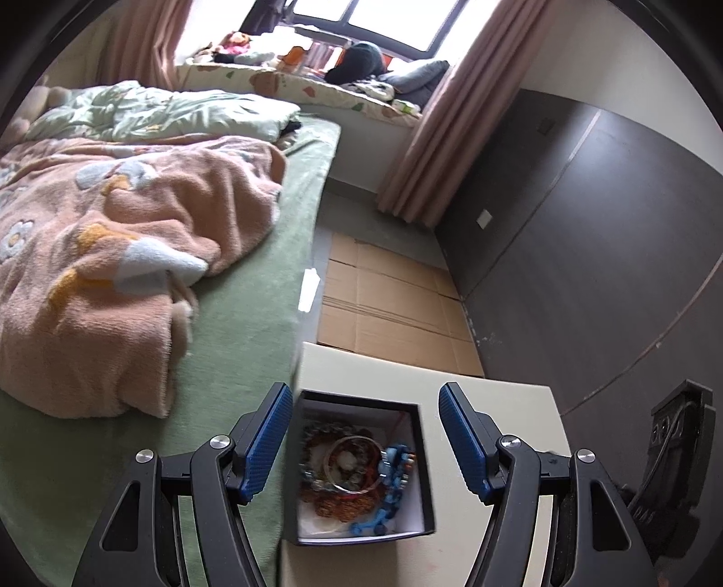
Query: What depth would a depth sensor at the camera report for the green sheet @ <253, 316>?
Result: 29 centimeters
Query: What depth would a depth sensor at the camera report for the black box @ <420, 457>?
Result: 20 centimeters
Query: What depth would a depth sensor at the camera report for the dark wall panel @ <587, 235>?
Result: 68 centimeters
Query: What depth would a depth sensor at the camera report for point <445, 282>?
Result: 141 centimeters
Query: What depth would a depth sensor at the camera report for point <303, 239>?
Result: 44 centimeters
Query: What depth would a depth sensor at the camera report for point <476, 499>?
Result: 24 centimeters
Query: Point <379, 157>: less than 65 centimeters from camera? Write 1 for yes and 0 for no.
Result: 0
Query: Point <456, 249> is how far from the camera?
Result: 148 centimeters
